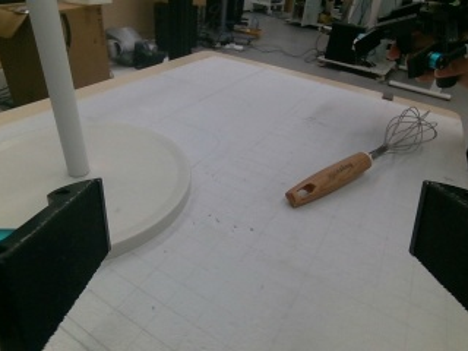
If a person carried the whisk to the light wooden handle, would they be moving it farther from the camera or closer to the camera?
Closer.
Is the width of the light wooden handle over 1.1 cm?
Yes.
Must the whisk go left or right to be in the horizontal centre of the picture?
Left.
